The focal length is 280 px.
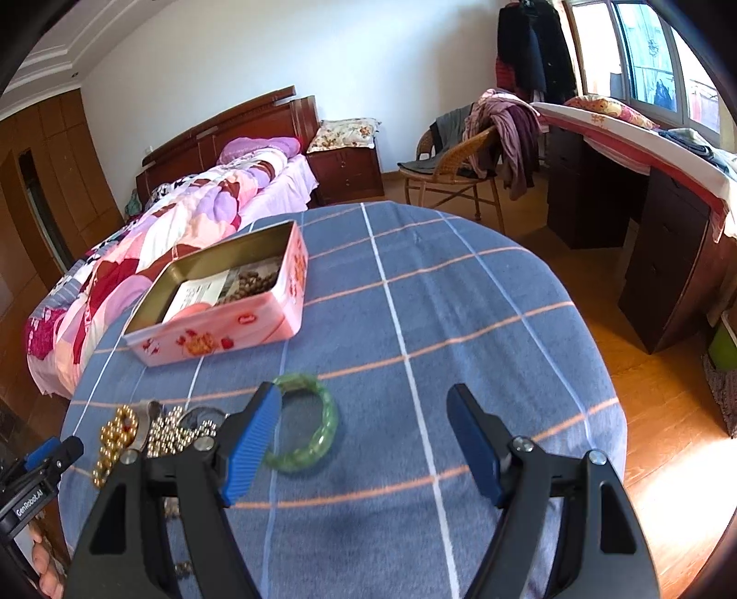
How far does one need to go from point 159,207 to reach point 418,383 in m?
1.540

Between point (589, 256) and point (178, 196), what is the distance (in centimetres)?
226.4

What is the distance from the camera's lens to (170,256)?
64.3 cm

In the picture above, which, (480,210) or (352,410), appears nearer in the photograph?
(352,410)

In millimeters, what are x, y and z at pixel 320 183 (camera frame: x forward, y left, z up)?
(2040, 309, 1033)

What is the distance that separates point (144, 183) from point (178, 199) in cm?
169.5

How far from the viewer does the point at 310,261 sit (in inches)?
12.76

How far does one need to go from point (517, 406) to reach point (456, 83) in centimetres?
262.2

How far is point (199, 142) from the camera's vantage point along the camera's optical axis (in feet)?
6.240

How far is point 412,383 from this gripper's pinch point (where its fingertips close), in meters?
0.056

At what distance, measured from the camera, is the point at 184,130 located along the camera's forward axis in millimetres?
1910

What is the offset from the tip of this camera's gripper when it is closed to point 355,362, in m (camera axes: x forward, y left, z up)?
(0.070, 0.004, 0.002)

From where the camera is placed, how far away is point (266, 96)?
173.1cm

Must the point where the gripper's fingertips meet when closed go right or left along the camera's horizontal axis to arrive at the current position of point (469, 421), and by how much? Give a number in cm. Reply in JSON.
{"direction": "right", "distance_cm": 3.5}

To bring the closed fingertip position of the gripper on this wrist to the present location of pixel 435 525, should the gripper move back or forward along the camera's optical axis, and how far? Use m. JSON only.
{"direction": "back", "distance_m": 0.025}

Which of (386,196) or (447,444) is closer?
(447,444)

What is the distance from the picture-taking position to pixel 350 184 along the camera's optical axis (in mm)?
2036

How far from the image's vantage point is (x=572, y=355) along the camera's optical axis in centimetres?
14.6

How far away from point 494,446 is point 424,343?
0.430ft

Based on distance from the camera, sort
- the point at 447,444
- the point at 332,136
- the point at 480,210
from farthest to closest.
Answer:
the point at 332,136, the point at 480,210, the point at 447,444

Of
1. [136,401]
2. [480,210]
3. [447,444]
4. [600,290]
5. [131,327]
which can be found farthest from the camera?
[480,210]

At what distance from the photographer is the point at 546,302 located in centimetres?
18.7

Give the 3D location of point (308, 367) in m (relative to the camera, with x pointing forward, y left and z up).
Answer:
(0.206, 0.039, -0.039)

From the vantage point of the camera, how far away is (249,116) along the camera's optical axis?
1.805 meters

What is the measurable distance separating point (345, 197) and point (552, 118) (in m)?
1.636

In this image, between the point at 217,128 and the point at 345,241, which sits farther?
the point at 217,128

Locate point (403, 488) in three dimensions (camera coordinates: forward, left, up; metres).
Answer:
(0.125, -0.023, -0.089)
